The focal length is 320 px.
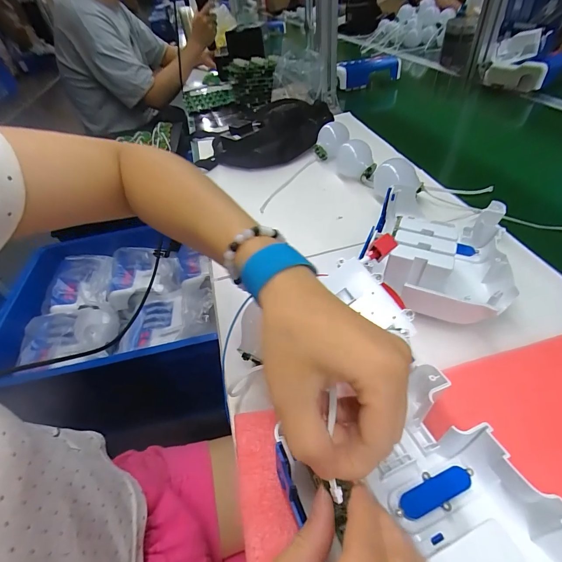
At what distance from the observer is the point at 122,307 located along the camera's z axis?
2.456 feet

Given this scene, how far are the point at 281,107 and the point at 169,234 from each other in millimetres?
630

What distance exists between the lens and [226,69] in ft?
3.48

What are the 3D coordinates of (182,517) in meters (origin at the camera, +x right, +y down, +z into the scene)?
(-0.105, 0.252, 0.336)

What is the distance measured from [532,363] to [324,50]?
0.73 m

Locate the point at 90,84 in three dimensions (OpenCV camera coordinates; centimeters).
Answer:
(-74.6, -77.0, 123.5)

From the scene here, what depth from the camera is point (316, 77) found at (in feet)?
2.73

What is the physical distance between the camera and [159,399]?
0.68m

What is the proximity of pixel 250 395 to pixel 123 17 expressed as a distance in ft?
5.83

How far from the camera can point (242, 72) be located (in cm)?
88.5

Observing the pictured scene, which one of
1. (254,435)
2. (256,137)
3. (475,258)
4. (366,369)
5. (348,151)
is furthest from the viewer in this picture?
(256,137)

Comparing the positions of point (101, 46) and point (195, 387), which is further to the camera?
point (101, 46)

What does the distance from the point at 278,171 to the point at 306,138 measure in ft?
0.28

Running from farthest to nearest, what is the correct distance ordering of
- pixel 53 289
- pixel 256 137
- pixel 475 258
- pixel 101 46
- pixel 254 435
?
pixel 101 46
pixel 53 289
pixel 256 137
pixel 475 258
pixel 254 435

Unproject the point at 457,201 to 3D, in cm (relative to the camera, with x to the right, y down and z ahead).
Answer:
(26.2, -11.9, 47.0)

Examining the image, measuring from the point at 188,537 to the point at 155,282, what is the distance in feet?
1.77

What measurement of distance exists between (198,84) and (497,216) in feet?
4.22

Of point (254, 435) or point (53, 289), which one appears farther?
point (53, 289)

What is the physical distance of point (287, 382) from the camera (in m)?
0.15

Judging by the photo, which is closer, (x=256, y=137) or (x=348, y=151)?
(x=348, y=151)

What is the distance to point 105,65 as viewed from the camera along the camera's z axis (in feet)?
3.70

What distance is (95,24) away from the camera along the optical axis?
106.2 centimetres

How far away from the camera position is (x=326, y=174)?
22.82 inches
